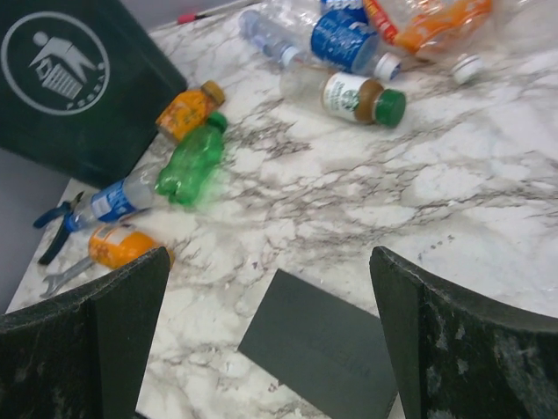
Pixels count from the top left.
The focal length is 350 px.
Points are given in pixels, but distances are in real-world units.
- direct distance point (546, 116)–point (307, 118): 0.273 m
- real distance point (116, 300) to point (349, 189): 0.339 m
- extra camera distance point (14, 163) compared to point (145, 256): 0.533 m
